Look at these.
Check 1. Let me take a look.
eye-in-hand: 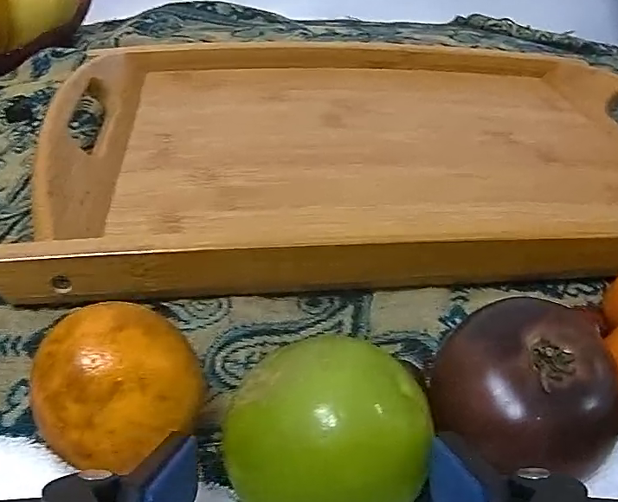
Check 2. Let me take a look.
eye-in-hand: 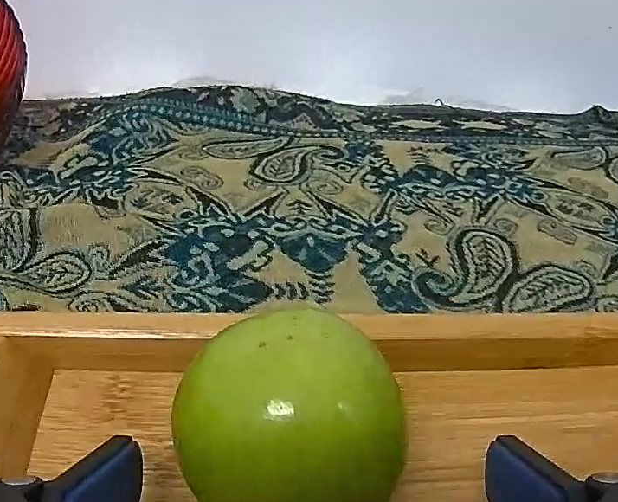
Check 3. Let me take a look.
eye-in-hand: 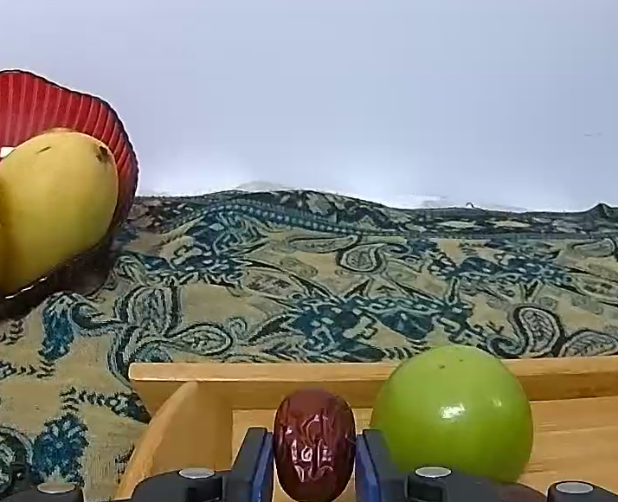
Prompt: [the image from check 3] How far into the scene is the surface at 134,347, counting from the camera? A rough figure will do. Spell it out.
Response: twelve inches

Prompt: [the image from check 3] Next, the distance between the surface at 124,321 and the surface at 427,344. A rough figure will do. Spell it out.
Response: six inches

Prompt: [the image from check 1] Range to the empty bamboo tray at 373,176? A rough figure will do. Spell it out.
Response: thirteen inches

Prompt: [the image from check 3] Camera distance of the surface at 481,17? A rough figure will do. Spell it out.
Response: twenty-three inches

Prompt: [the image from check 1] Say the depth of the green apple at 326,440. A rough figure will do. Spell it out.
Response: five inches

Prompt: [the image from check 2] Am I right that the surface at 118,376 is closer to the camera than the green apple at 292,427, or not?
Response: no

